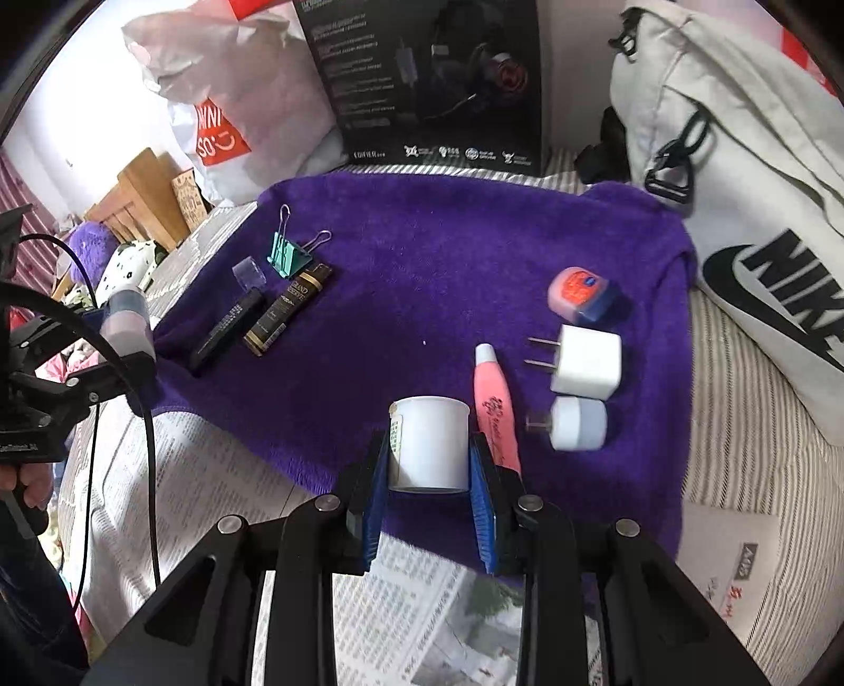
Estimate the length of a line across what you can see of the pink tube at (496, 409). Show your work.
Real size ~ 1.6 cm
Opposite edges: (476, 413), (512, 407)
Apparent size = sqrt((512 - 476)**2 + (413 - 407)**2) = 36 px
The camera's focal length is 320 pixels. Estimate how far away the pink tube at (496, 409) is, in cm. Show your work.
Depth = focal length * real size / apparent size = 320 * 1.6 / 36 = 14.2 cm
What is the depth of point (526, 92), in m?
0.183
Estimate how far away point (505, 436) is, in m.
0.133
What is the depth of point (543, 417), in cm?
13.2
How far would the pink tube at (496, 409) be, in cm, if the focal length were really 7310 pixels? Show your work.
Depth = focal length * real size / apparent size = 7310 * 1.6 / 36 = 324.9 cm
